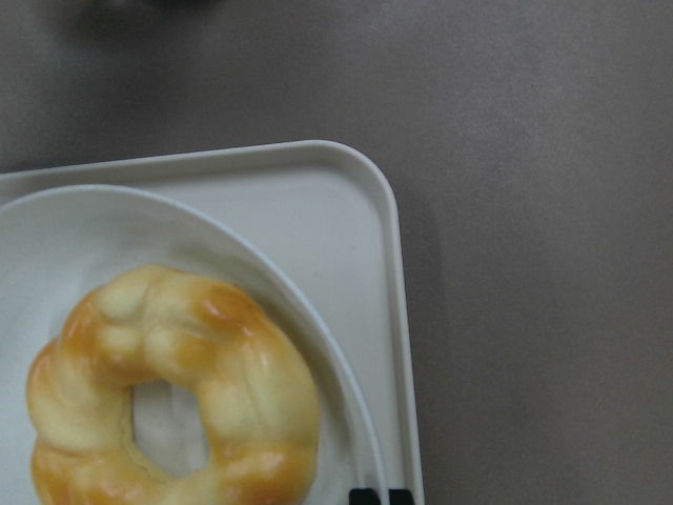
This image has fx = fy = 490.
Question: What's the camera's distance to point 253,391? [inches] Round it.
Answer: roughly 6 inches

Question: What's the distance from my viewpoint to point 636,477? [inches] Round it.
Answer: roughly 7 inches

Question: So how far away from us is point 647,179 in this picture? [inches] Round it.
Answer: roughly 8 inches

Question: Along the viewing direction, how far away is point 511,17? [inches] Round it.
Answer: roughly 9 inches

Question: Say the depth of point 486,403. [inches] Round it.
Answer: roughly 8 inches

